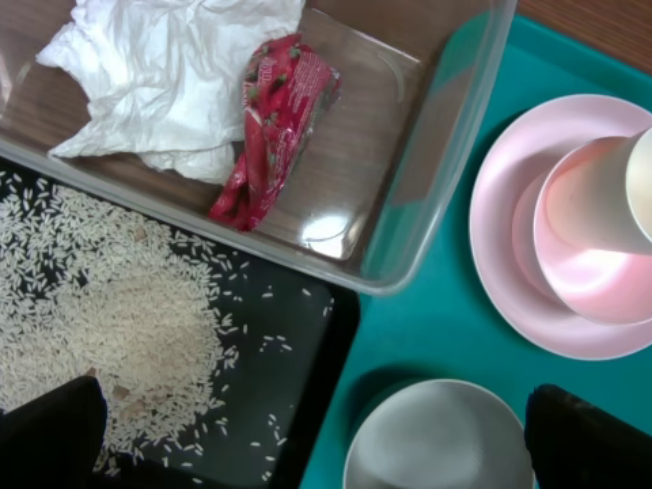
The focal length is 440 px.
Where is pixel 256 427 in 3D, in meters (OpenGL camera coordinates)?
(-0.047, -0.124, -0.296)

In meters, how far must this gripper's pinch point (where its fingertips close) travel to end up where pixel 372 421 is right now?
0.226

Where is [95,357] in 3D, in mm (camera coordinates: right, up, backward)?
(-149, -73, -280)

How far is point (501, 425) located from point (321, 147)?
0.224m

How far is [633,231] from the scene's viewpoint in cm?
23.8

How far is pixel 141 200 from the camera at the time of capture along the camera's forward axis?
0.719 ft

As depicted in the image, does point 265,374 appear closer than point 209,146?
No

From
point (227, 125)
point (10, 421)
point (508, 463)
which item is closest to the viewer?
point (10, 421)

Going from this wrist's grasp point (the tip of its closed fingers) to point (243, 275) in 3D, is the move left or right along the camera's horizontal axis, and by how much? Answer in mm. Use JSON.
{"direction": "left", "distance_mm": 53}

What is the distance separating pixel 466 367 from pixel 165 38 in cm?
29.2

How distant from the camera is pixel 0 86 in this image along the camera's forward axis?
0.278 metres

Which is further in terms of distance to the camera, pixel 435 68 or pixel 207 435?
pixel 435 68

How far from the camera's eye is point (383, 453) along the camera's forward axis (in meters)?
0.304

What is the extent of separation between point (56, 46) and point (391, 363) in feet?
0.977

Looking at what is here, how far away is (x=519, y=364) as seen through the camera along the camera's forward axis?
323 millimetres

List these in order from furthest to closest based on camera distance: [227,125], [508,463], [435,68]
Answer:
[435,68] > [508,463] > [227,125]

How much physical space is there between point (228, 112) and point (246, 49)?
0.042m

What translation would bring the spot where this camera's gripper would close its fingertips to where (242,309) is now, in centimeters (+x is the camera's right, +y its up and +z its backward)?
(-5.4, -0.9, -20.1)

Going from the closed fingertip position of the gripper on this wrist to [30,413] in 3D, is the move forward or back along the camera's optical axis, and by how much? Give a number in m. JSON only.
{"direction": "back", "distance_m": 0.023}

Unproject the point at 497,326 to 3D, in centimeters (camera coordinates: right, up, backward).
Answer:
(12.5, -6.0, -32.1)

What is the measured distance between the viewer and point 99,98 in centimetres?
26.6

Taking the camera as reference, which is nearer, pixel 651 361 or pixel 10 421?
pixel 10 421

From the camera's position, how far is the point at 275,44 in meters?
0.273

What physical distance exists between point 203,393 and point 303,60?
0.222 metres

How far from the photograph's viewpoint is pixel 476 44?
0.249 m

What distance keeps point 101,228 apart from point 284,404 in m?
0.168

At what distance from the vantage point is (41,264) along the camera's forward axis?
278mm
